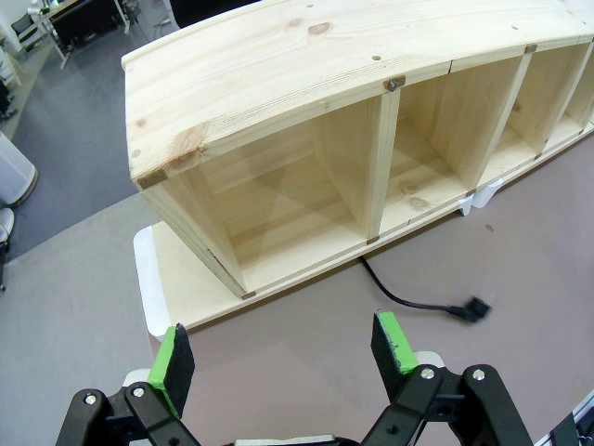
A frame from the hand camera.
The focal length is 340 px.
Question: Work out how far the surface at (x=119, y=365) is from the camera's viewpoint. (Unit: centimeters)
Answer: 119.5 cm.

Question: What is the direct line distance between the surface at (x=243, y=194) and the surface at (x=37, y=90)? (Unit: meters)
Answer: 3.491 m.

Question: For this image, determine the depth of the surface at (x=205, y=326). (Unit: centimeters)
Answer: 49.9 cm.

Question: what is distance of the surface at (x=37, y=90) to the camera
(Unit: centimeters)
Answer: 248.5 cm.

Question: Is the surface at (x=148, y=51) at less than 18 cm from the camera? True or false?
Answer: False.

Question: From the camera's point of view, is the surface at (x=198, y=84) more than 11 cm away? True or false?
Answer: True.

